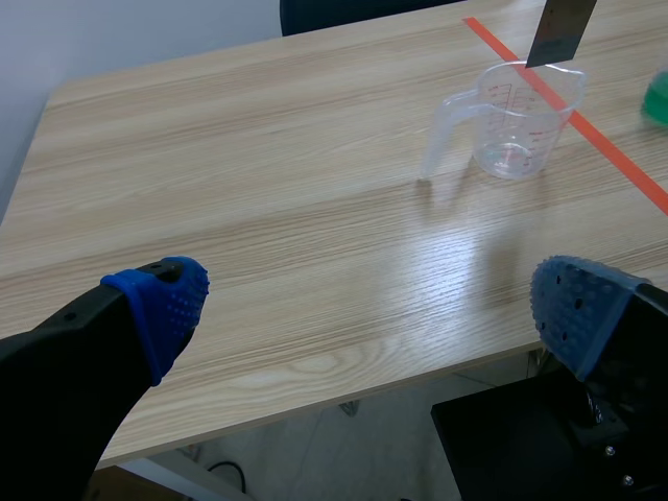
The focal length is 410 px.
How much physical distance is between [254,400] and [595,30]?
0.68 meters

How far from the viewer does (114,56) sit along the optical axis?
0.69 metres

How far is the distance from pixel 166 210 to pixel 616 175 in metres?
0.47

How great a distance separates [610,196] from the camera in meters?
0.40

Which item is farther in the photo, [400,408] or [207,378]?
[400,408]

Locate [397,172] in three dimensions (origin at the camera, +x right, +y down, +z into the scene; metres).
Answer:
(0.065, -0.093, 0.443)

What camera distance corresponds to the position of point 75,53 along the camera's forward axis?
2.061ft

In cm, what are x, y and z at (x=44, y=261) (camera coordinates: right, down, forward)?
(-29.2, 0.3, 40.5)

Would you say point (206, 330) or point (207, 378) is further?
point (206, 330)

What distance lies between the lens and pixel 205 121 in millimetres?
532

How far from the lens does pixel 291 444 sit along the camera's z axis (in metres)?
1.00

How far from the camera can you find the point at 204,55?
0.65 metres

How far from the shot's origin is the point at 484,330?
32.5cm

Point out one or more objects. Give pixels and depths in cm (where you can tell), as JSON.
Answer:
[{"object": "strip", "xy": [562, 29], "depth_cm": 29.2}, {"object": "clear beaker", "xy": [511, 120]}]

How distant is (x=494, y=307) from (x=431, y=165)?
16.6cm

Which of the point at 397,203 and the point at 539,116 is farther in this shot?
the point at 397,203

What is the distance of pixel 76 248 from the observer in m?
0.41

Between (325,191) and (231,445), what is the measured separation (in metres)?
0.83
